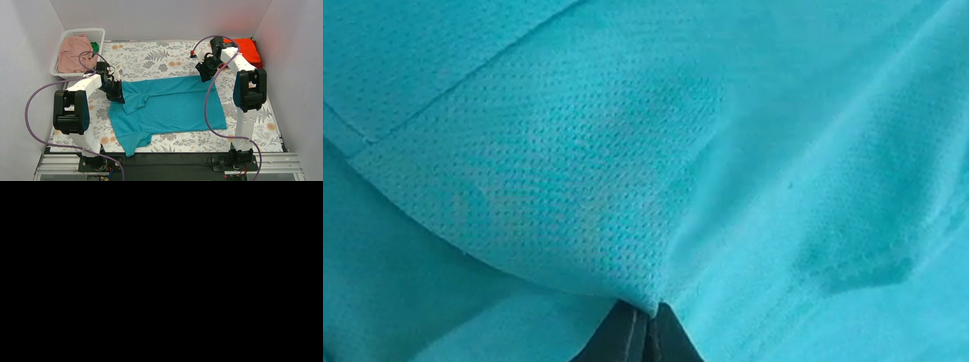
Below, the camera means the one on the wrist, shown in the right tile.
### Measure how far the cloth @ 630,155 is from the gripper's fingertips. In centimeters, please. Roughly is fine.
4 centimeters

